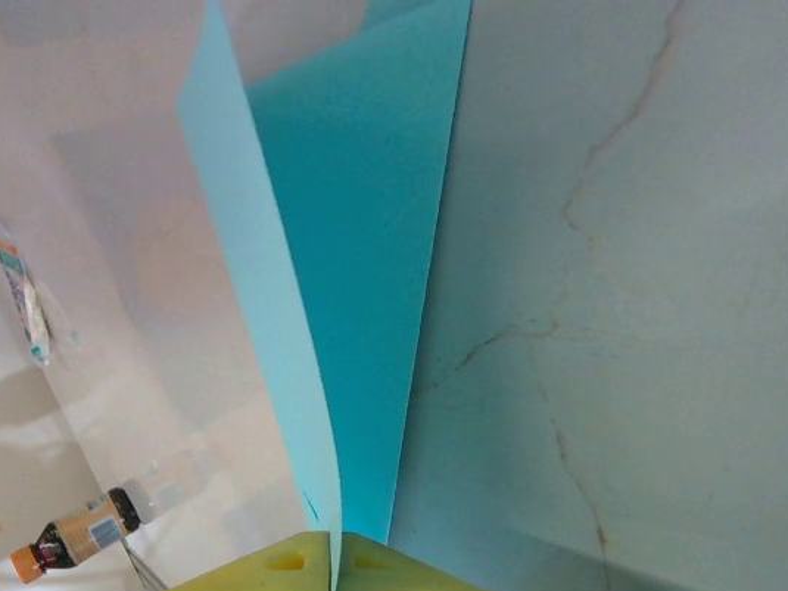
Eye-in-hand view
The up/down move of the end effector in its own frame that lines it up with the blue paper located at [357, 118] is 6.5 cm up.
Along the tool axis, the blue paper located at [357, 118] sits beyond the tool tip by 2.0 cm.
